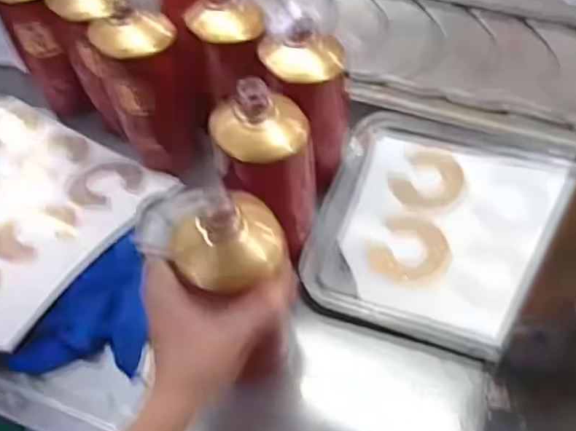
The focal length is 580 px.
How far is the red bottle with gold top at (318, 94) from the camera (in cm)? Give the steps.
Edge pixels: (261, 41), (329, 184)
Physical size ≈ 16.1 cm
Size in pixels = √((329 − 261)² + (184 − 41)²) = 158 px
Distance = focal length × physical size ÷ size in pixels = 580 × 16.1 ÷ 158 = 59.1 cm
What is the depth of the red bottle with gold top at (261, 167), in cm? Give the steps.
Edge pixels: (213, 109), (313, 220)
Physical size ≈ 13.8 cm
Size in pixels = √((313 − 213)² + (220 − 109)²) = 149 px
Distance = focal length × physical size ÷ size in pixels = 580 × 13.8 ÷ 149 = 53.7 cm
